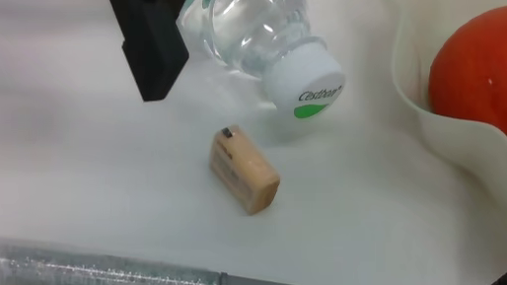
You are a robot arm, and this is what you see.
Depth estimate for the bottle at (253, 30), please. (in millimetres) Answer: Maybe 255 mm.
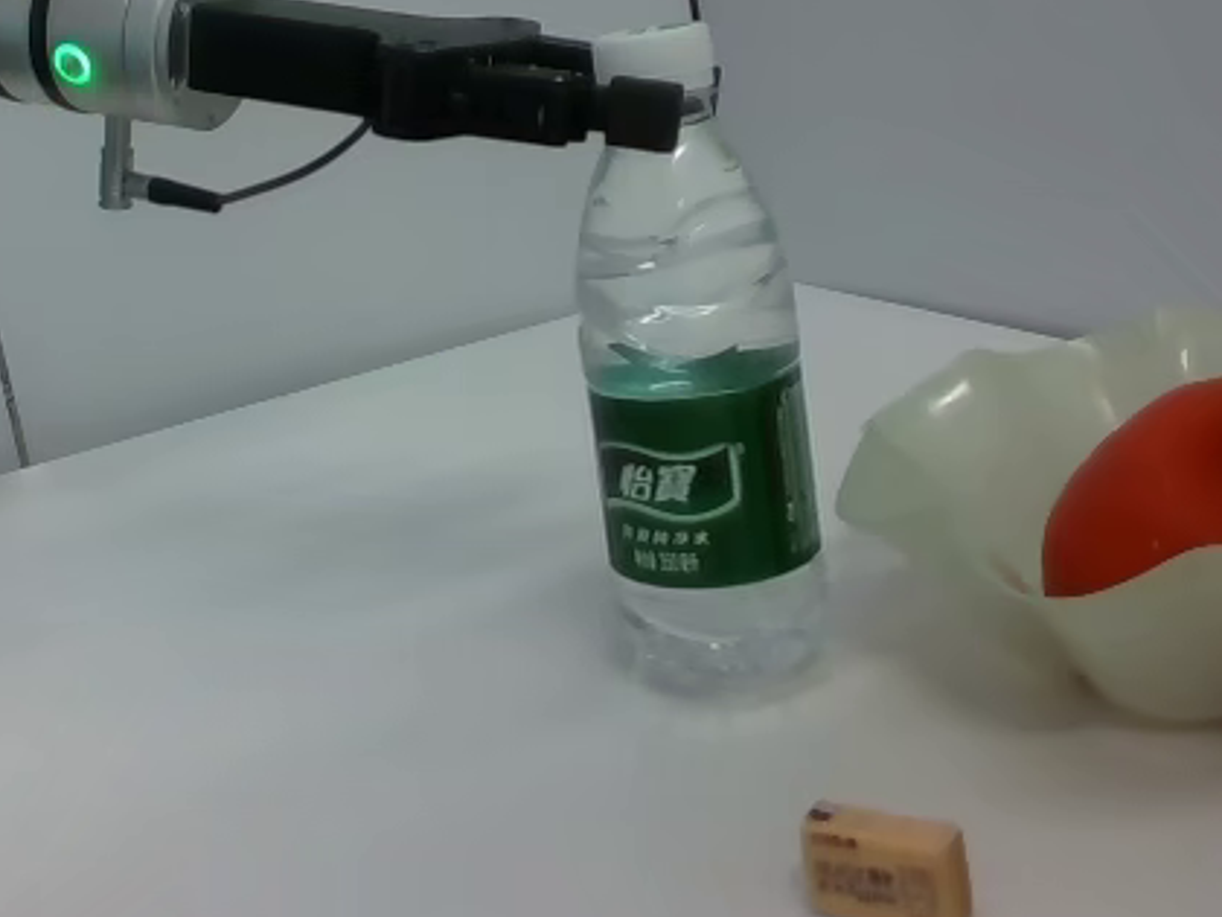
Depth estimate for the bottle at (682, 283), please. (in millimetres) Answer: Maybe 473 mm.
